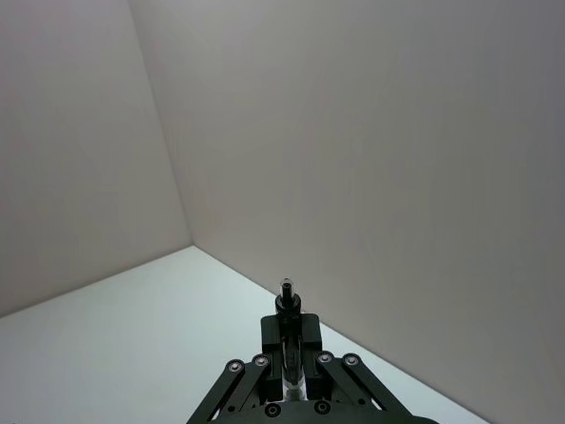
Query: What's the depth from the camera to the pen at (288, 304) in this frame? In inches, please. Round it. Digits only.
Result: 6
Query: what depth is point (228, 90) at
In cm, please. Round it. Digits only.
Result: 60
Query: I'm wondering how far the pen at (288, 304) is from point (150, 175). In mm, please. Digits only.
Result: 807
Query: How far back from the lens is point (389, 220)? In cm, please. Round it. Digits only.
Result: 42
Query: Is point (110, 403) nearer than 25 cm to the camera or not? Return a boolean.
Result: false
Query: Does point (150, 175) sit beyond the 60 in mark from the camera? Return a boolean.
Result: false
